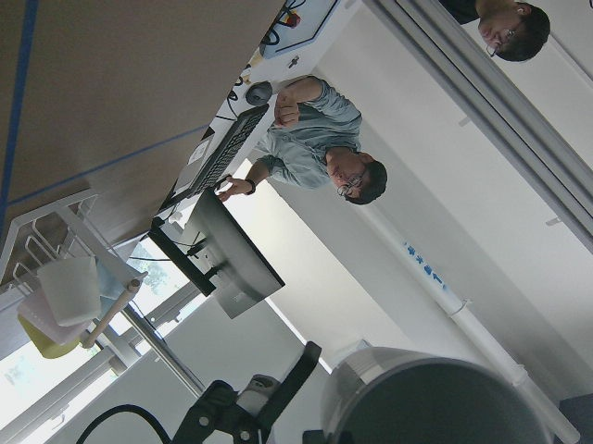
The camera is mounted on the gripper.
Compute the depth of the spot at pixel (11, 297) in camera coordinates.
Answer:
80.7 cm
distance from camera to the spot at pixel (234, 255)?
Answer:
115.2 cm
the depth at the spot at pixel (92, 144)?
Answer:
57.7 cm
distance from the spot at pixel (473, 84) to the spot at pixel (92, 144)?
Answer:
50.2 cm
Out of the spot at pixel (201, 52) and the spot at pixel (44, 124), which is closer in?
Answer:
The spot at pixel (44, 124)
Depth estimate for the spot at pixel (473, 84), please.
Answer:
54.3 cm
